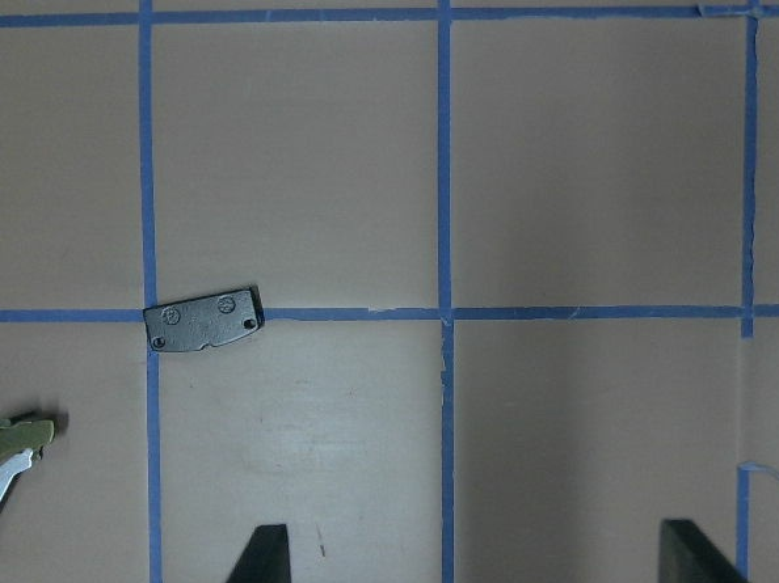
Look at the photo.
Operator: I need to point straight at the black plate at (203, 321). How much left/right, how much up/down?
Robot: Just 19 centimeters left and 2 centimeters up.
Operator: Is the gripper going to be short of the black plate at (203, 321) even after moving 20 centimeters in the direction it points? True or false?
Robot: True.
